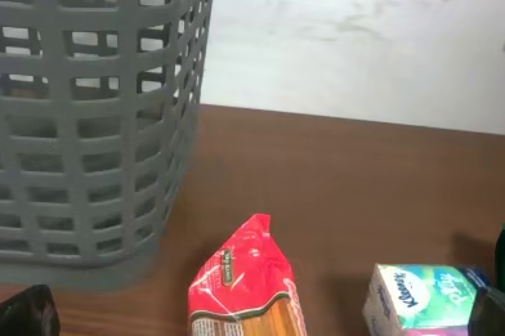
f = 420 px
For alignment with the Kleenex tissue pack, the direction of travel is right.
The lateral and vertical move bringing the gripper in line with the red spaghetti packet is 0.5 cm to the left and 11.7 cm down.
In the pointing direction, the distance still to close between the jaws and the red spaghetti packet is 11.6 cm.
